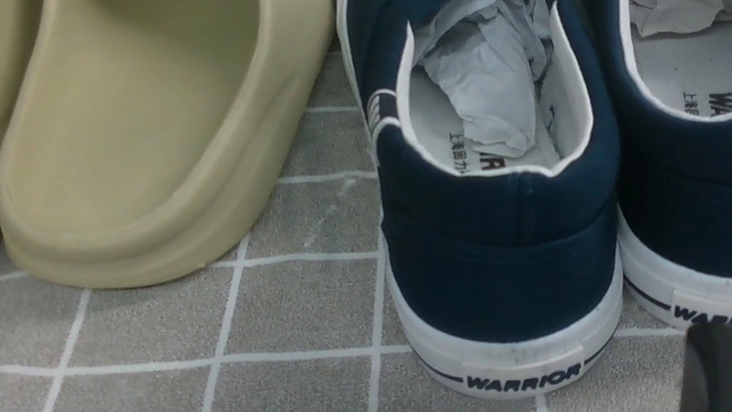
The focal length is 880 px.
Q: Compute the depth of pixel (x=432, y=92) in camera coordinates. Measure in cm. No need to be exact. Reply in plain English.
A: Pixel (x=432, y=92) sits 32 cm from the camera.
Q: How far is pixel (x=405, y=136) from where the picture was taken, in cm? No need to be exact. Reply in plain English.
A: The range from the camera to pixel (x=405, y=136) is 24 cm.
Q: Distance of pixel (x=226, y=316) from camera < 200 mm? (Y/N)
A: N
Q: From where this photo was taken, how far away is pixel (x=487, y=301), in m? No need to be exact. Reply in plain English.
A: From where the picture was taken, pixel (x=487, y=301) is about 0.23 m away.
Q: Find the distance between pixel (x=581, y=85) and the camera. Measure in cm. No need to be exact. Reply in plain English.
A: From the viewpoint of this photo, pixel (x=581, y=85) is 26 cm away.
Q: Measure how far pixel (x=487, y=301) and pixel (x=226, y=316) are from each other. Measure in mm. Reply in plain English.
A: The 3D distance between pixel (x=487, y=301) and pixel (x=226, y=316) comes to 104 mm.
